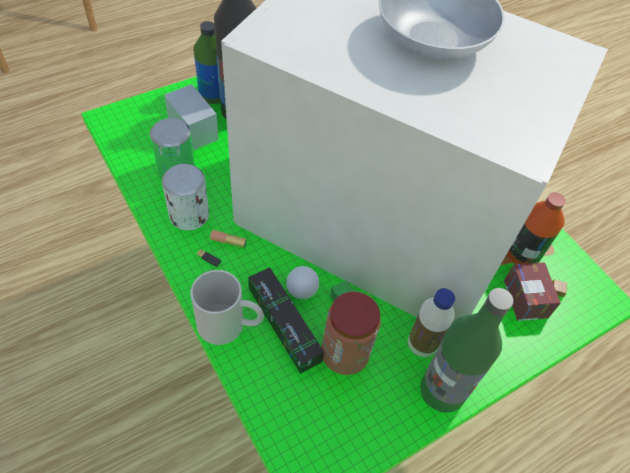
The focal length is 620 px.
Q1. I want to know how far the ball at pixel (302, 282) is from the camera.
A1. ~104.2 centimeters.

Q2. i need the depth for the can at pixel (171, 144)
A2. ~112.6 centimeters.

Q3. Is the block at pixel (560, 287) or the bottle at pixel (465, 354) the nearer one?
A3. The bottle.

